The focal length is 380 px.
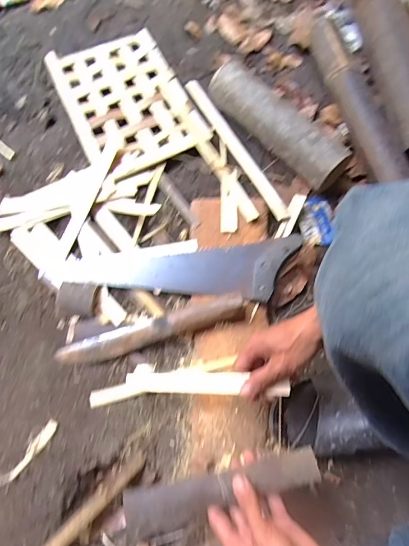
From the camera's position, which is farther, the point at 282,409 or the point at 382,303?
the point at 282,409

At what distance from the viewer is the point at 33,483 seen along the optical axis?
0.534m

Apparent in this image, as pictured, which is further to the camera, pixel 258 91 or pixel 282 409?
pixel 258 91

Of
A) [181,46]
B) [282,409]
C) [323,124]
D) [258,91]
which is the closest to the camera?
[282,409]

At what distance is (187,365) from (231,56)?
0.646 m

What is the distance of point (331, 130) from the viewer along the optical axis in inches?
29.48

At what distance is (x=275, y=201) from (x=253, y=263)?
135 mm

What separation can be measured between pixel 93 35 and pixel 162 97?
0.279m

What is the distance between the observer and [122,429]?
0.560 m

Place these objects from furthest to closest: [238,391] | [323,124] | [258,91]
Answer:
1. [323,124]
2. [258,91]
3. [238,391]

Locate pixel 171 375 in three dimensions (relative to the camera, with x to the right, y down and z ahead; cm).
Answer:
(-4.6, 14.4, 53.4)

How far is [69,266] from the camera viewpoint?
0.653 meters

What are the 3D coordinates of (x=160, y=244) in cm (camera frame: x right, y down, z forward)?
(-7.5, -4.8, 65.2)

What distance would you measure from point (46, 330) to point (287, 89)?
26.07 inches

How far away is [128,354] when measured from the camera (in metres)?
0.595

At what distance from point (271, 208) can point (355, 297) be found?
49.9 centimetres

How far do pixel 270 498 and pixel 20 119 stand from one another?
80.4 centimetres

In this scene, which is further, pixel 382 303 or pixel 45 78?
pixel 45 78

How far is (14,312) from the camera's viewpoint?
0.627 m

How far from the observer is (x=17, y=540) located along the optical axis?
51.2 centimetres

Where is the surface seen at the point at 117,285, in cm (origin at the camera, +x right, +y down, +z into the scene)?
(-14.4, 2.2, 63.4)

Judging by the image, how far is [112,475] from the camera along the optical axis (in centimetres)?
54.7

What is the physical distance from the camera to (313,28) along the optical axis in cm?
83.4
